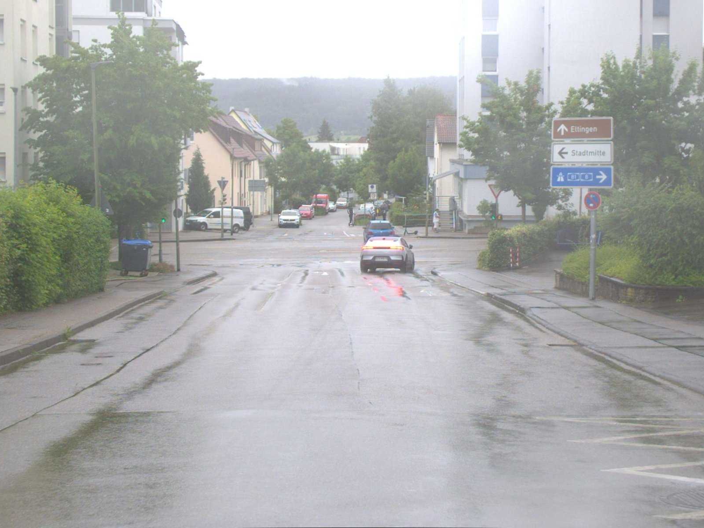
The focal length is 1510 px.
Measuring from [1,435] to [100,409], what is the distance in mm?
1729

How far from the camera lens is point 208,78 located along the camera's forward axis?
60.4 meters

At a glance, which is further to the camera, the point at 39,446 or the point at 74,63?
the point at 74,63

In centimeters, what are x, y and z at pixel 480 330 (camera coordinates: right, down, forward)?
(294, 150, 3453)

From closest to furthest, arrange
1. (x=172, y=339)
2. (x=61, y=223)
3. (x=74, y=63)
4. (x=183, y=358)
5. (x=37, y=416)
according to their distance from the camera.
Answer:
(x=37, y=416) → (x=183, y=358) → (x=172, y=339) → (x=61, y=223) → (x=74, y=63)

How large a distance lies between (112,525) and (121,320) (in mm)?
20895

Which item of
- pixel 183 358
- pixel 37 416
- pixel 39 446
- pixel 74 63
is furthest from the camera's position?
pixel 74 63

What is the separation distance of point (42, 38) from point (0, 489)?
183 feet

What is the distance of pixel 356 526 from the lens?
816 cm

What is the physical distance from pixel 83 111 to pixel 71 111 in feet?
3.11

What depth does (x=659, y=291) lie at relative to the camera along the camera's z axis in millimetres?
31457

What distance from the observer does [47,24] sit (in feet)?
211

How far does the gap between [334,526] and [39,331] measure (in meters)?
17.0

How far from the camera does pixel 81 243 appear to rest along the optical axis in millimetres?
34076

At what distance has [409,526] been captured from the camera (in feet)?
27.4

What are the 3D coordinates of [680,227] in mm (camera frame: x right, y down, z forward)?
(6872, -765, 31560)

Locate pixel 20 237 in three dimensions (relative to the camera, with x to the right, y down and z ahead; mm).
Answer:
(-6270, -497, 28493)

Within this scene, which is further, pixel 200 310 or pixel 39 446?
pixel 200 310

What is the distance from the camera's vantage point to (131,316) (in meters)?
30.7

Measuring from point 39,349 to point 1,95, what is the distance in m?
41.2

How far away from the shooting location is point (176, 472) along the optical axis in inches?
400

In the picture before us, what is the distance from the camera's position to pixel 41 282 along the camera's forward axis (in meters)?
30.0

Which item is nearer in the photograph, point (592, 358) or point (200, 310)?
point (592, 358)
